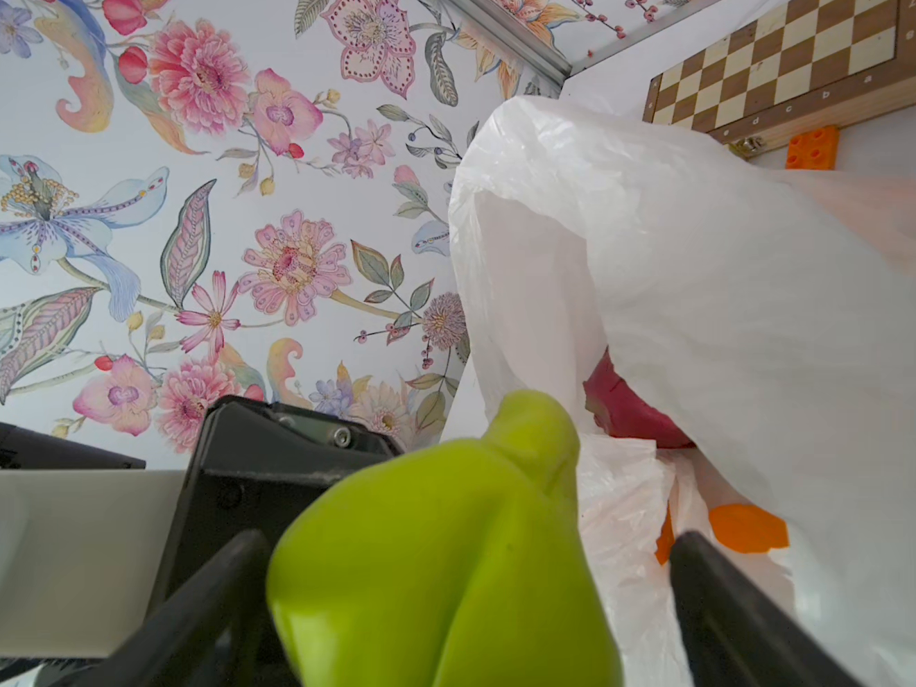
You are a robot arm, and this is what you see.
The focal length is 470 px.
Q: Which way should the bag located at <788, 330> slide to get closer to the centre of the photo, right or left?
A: Left
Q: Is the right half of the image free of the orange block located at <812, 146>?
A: No
